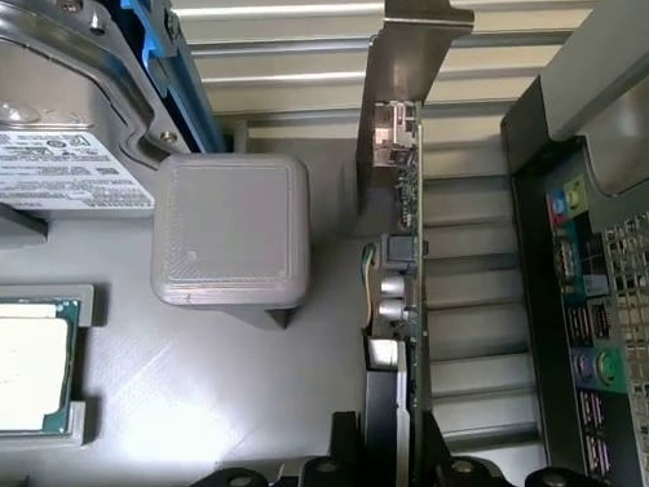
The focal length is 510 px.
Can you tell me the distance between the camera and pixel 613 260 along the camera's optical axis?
0.600 feet

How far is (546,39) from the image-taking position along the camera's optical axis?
0.27m

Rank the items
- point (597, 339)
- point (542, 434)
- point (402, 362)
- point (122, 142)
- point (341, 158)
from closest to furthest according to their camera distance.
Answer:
point (402, 362)
point (122, 142)
point (597, 339)
point (542, 434)
point (341, 158)

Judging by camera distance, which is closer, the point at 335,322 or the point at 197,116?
the point at 197,116

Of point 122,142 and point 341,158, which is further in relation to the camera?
point 341,158

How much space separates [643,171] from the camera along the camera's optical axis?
166 millimetres

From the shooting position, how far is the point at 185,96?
0.14 metres

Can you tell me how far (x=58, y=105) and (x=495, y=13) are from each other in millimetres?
236

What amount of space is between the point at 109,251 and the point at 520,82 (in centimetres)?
22.2

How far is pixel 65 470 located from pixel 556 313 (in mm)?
218

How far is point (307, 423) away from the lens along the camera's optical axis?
220 mm

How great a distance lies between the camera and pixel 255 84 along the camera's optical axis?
26.1cm

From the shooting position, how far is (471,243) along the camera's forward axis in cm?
24.4

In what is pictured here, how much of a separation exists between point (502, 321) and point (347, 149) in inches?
4.36

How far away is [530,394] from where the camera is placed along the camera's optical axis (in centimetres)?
22.8

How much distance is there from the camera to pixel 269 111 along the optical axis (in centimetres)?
25.7

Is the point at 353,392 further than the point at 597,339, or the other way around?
the point at 353,392

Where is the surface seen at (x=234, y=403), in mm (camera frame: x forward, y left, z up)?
(221, 38, -69)

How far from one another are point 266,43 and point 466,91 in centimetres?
10.7

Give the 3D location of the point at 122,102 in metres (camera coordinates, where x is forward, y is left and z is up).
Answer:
(0.126, 0.050, 0.035)

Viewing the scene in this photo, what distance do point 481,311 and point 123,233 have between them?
0.555 ft

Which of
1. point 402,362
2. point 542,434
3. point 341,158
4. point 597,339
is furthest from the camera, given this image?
point 341,158

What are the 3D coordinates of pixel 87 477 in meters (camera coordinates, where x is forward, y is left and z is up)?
(0.212, 0.097, -0.096)
